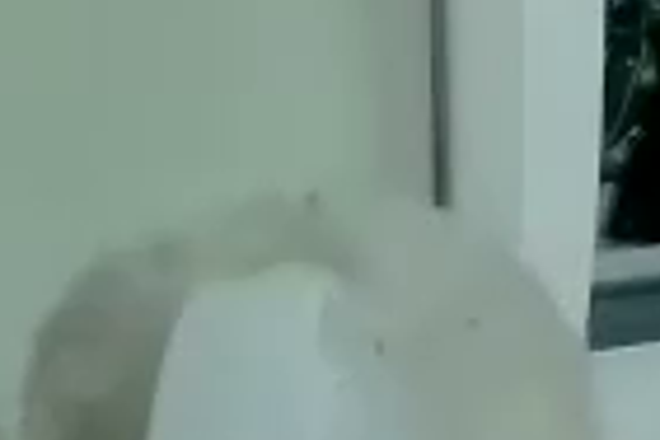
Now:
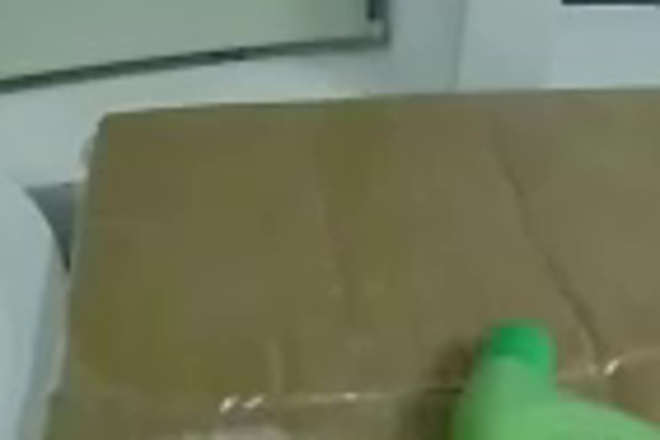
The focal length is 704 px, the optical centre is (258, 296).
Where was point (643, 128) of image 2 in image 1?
out of view
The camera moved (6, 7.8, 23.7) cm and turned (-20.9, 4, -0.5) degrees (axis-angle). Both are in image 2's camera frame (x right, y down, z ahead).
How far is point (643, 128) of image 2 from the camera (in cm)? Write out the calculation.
Same point in image 1: out of view, so can't triangulate
Estimated depth ≈ 44.1 cm
